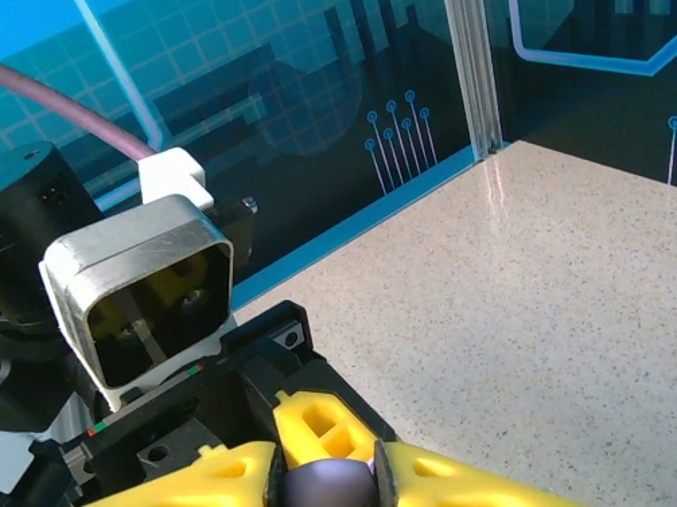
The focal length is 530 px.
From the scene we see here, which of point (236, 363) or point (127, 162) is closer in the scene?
point (236, 363)

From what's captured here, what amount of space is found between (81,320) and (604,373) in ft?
1.662

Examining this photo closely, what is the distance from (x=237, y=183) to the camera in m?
0.774

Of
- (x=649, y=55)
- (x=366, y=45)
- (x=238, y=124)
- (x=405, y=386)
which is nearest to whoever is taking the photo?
(x=405, y=386)

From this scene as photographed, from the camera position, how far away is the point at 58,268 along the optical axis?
0.122 m

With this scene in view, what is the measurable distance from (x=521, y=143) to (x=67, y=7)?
68.5 centimetres

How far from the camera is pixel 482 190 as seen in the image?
81.6 cm

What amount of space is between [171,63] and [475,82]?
48.9 centimetres

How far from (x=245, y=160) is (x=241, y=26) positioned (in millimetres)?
179

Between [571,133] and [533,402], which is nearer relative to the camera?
[533,402]

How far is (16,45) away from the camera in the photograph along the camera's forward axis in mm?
585

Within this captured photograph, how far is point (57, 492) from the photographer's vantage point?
1.388ft

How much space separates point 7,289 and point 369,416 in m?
0.142

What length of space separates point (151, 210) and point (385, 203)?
0.763 meters

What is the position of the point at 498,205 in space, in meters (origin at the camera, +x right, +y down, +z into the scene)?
(0.231, -0.070, 0.771)

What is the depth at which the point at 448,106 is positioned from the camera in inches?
35.66

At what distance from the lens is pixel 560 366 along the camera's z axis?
52.4 centimetres

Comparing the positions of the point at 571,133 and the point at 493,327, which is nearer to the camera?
the point at 493,327

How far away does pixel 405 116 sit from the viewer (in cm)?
87.1

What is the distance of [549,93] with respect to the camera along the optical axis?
797 mm

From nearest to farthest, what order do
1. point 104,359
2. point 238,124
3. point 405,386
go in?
1. point 104,359
2. point 405,386
3. point 238,124

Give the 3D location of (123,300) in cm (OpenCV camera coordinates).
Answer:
(-5.3, 1.2, 12.7)

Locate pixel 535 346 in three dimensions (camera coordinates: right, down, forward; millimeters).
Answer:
(205, 97, 553)
